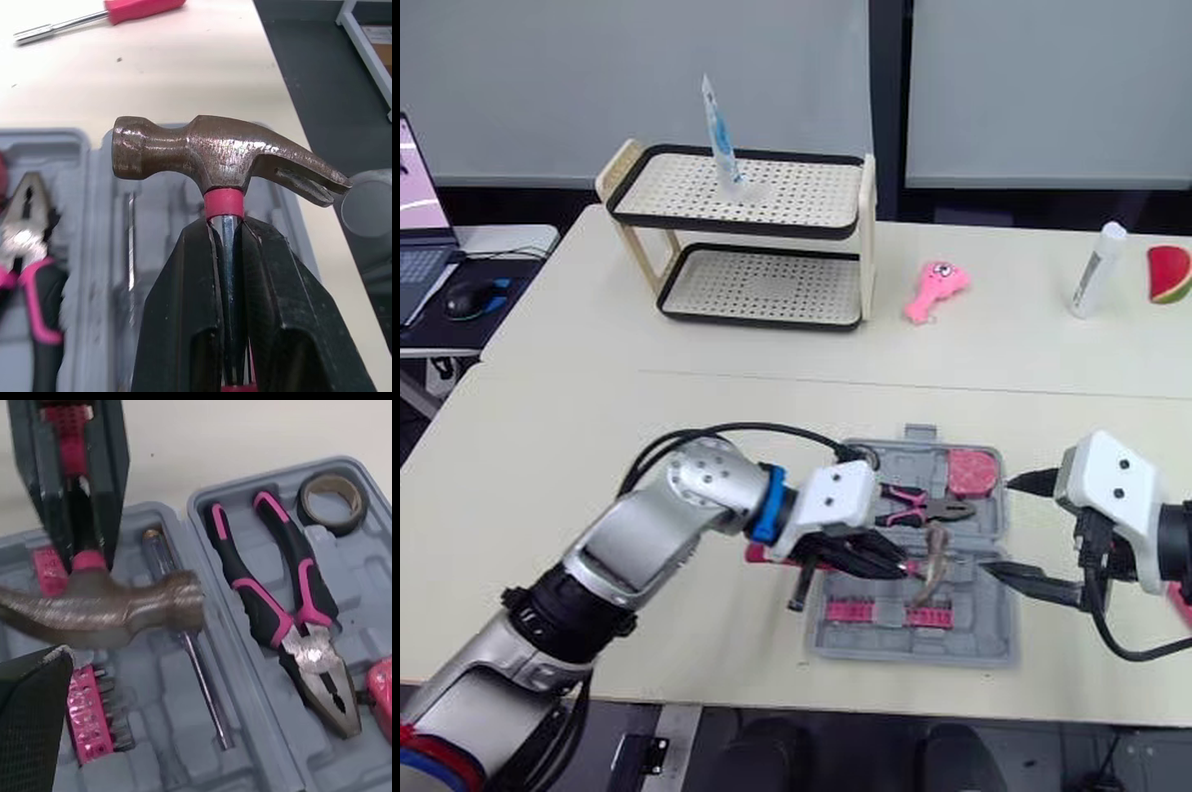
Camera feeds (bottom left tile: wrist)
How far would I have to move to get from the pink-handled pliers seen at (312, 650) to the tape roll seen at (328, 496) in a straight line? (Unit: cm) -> 11.2 centimetres
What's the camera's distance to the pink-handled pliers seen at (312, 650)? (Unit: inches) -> 9.6 inches
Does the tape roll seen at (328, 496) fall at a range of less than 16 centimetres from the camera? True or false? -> false
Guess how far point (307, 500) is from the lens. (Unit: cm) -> 29.6 centimetres
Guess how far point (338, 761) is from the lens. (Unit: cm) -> 22.2 centimetres
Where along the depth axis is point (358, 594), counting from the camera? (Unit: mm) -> 265 millimetres
